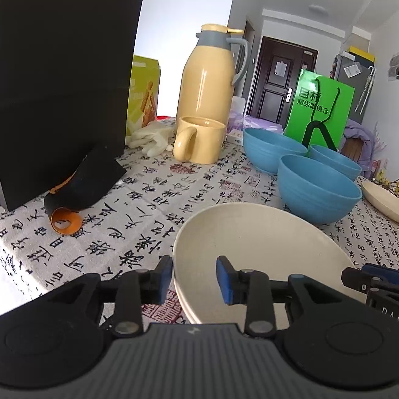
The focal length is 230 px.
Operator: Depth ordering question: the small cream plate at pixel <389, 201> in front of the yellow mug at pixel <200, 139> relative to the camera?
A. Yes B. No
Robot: B.
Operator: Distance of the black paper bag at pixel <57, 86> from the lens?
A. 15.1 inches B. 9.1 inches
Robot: B.
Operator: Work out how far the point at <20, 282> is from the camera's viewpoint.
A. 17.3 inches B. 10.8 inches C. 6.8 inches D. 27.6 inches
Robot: C.
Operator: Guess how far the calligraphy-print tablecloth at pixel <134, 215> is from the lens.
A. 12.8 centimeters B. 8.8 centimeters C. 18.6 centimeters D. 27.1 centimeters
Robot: D.
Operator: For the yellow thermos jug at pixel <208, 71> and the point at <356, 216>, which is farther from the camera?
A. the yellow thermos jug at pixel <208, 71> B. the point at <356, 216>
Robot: A.
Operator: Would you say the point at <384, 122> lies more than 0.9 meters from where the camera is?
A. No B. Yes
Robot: B.
